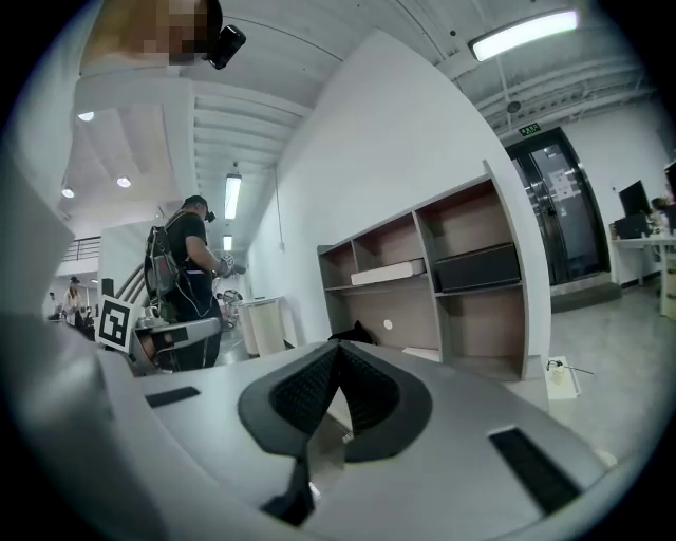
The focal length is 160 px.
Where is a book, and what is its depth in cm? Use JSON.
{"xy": [388, 272], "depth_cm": 51.5}
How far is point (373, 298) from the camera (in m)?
0.822
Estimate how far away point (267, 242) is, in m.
2.518
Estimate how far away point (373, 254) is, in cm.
78.5
